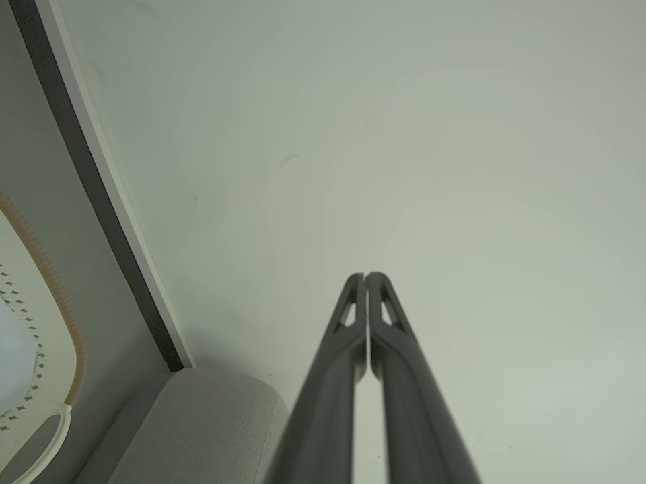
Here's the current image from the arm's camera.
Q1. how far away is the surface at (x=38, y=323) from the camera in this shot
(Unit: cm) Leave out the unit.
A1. 42.3

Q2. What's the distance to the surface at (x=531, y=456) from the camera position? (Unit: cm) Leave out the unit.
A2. 92.0

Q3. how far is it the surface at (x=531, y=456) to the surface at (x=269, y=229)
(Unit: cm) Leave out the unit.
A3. 106.6

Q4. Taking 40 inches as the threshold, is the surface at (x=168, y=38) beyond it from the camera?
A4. no

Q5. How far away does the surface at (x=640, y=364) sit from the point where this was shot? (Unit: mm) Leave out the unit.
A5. 684

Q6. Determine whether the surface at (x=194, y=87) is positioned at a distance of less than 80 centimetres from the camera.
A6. yes

